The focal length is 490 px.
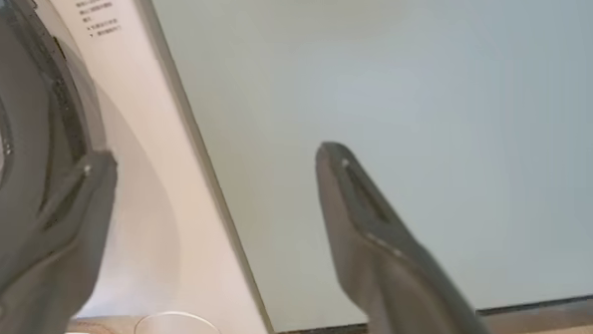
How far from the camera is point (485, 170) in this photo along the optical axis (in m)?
0.452

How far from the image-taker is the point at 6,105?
364mm

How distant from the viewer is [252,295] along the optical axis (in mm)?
545

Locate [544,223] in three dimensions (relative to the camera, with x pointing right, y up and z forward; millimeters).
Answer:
(224, -50, 493)

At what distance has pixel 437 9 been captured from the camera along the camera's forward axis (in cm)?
36.0

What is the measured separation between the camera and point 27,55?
327 mm

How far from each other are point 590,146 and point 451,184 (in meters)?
0.114

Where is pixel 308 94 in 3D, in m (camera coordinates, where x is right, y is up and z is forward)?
(0.009, 0.059, 0.396)

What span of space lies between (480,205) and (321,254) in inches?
6.06

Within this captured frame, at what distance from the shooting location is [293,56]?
37.5 centimetres

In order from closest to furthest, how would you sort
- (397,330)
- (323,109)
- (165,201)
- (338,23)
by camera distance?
(397,330) < (338,23) < (323,109) < (165,201)

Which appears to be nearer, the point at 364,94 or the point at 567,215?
the point at 364,94

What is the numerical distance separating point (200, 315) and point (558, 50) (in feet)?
1.429

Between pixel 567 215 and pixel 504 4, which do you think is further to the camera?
pixel 567 215

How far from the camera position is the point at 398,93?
1.314ft

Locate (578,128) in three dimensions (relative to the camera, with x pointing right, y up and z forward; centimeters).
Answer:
(22.7, 3.3, 43.1)

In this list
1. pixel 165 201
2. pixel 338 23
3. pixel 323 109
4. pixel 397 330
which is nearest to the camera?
pixel 397 330

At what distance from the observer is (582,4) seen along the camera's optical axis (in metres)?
0.366

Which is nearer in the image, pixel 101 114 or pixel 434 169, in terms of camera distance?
pixel 101 114

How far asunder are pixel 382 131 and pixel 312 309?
235mm

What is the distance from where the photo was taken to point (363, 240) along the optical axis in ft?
0.268

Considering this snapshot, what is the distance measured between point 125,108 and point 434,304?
0.367m

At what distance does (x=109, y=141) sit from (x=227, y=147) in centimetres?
10.6
